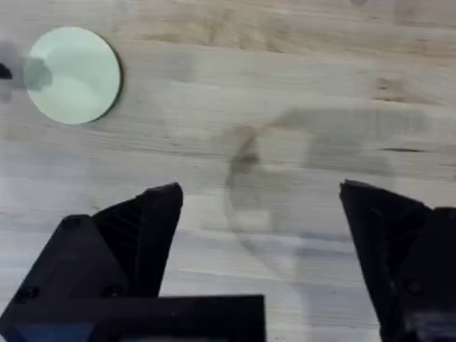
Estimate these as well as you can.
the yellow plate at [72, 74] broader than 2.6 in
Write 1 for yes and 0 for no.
1
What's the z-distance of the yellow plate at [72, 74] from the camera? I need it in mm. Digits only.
422
